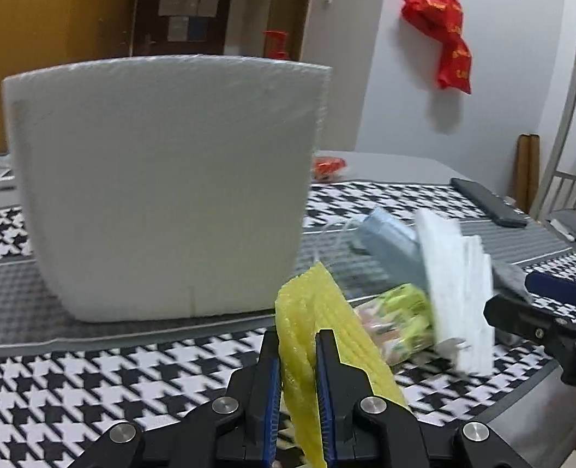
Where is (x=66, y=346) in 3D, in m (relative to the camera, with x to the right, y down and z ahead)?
(-0.143, 0.070, 0.173)

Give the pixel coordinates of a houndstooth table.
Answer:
[21,387]

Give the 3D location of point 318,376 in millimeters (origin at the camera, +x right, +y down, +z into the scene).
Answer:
(9, 43, 95)

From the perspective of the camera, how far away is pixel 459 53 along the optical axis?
1.31 m

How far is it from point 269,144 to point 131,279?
0.11 metres

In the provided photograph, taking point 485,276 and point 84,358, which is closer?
point 84,358

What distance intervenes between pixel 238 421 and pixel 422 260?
0.21 meters

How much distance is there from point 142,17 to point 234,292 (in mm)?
3887

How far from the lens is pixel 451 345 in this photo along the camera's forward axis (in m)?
0.18

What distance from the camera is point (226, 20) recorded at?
3188 mm

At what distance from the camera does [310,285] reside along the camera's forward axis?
0.14 meters

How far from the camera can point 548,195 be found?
136.6cm

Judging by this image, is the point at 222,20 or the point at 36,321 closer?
the point at 36,321

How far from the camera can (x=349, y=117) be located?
1.53m

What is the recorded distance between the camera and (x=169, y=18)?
2.96 m

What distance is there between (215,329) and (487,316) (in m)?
0.17

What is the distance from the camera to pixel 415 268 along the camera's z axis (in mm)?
247

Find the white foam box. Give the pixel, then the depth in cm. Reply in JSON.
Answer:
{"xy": [164, 185], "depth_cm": 16.4}

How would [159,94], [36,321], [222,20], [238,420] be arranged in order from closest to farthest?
[238,420] < [159,94] < [36,321] < [222,20]
